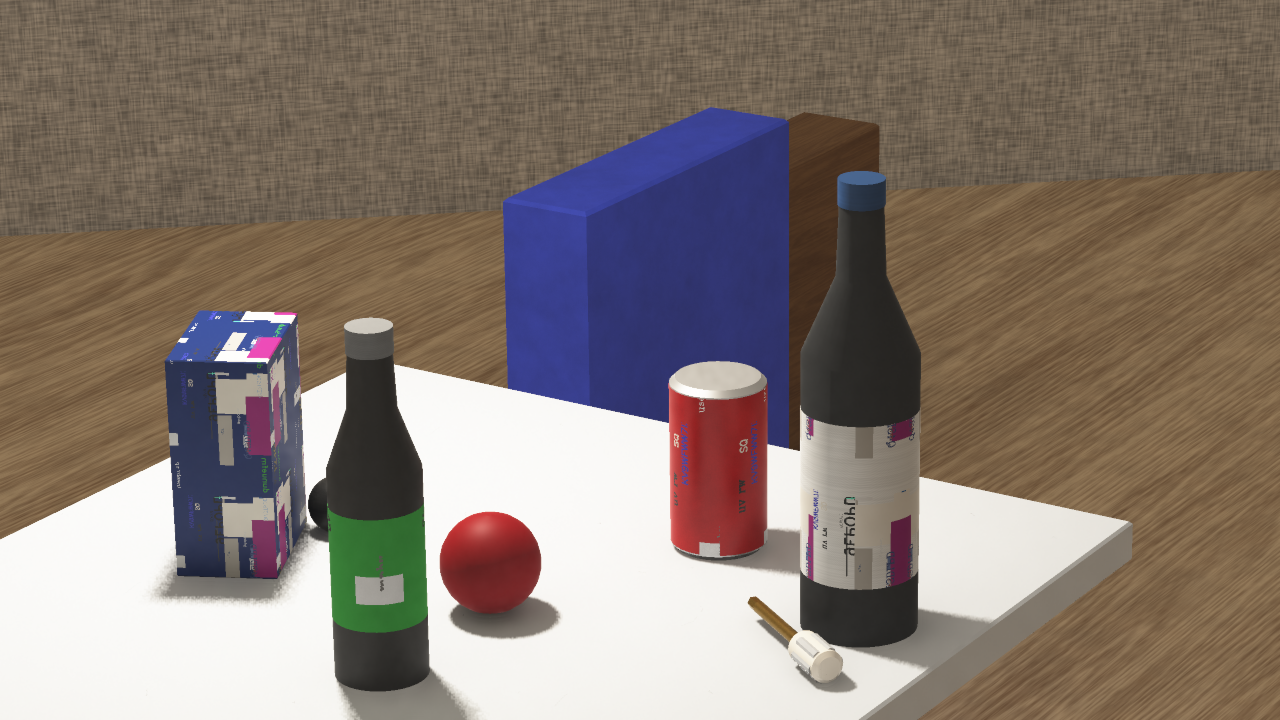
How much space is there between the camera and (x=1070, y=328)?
544.7 centimetres

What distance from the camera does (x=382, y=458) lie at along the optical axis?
2.314m

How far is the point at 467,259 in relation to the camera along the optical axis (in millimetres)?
5786

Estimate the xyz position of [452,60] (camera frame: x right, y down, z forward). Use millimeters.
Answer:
(-294, -469, 5929)

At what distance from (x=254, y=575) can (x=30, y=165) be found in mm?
3463

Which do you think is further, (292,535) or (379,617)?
(292,535)

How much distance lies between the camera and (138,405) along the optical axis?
5.197 m

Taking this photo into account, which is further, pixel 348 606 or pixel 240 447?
pixel 240 447

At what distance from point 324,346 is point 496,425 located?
8.658 ft

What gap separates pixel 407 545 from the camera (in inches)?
91.93

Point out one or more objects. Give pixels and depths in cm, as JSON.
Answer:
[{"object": "screwdriver", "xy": [803, 646], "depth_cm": 236.6}, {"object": "ball", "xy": [490, 562], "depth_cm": 243.4}]

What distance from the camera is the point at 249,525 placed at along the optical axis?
2.519m

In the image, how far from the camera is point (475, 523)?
244.8cm

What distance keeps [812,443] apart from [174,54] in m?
3.619

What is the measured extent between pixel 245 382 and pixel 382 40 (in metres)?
3.459

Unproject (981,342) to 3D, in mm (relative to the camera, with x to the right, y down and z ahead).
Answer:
(487, -25, 5395)

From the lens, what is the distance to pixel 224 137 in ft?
19.427

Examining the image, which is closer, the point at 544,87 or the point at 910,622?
the point at 910,622
